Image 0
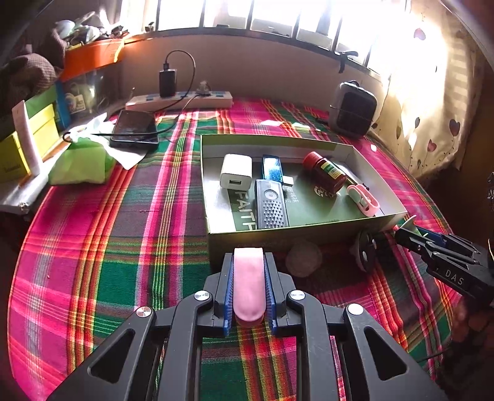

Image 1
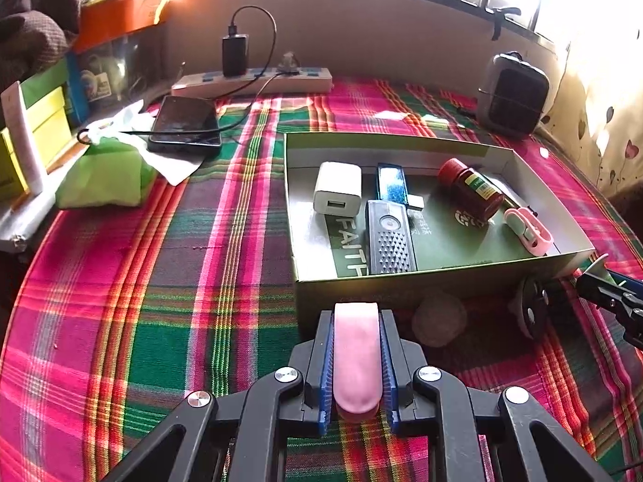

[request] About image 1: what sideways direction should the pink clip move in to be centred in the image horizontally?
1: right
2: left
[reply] 2
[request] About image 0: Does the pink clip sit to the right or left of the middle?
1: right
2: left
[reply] 1
